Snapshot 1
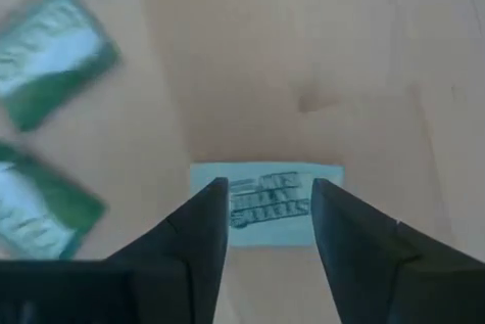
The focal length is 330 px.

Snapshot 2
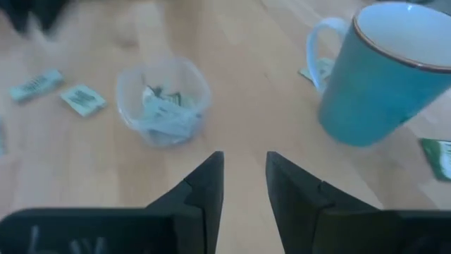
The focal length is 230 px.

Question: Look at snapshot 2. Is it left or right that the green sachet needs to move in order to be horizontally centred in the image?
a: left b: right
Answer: a

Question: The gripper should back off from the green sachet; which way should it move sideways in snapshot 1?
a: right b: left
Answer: a

